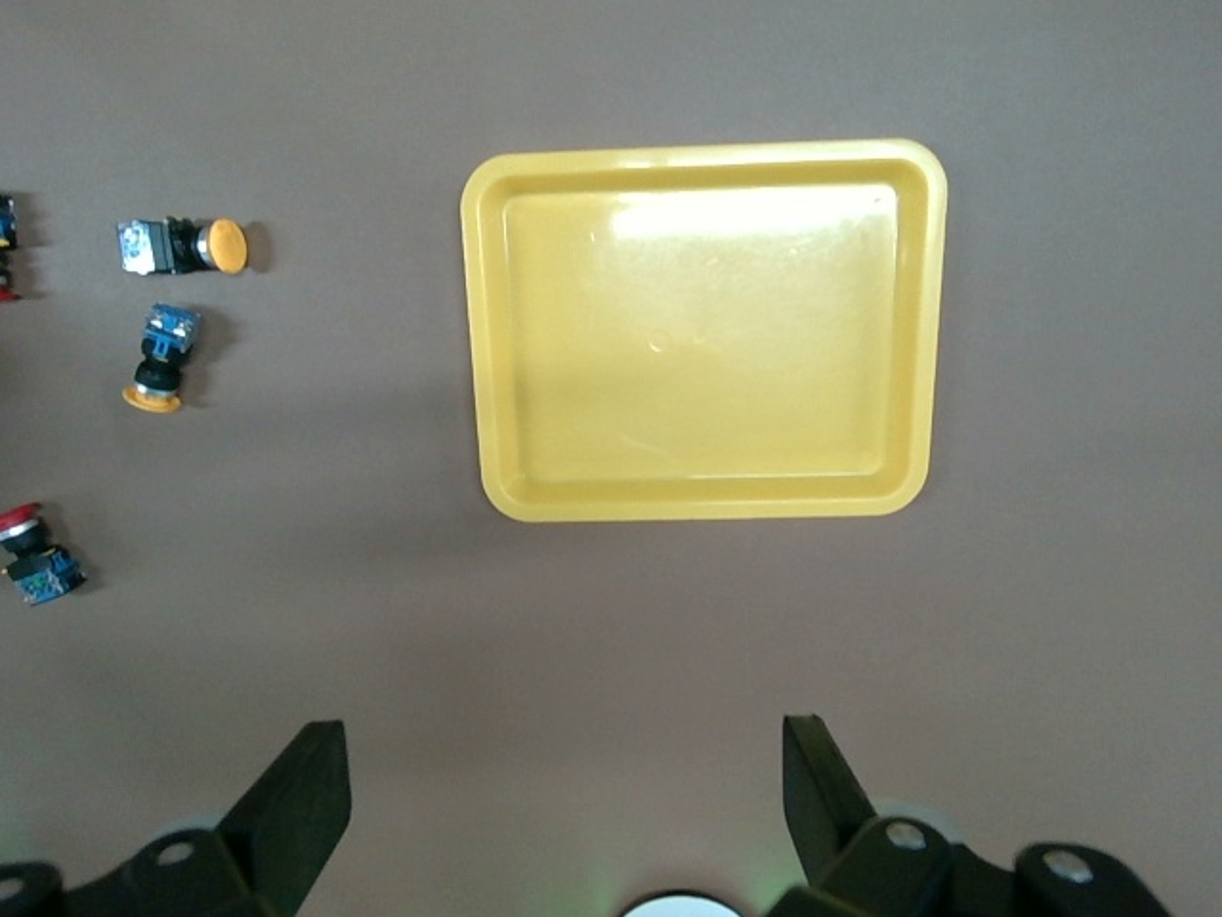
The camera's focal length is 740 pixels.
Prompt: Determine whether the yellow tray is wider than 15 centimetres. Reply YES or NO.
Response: YES

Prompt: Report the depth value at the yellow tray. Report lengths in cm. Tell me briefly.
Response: The depth is 53.8 centimetres.

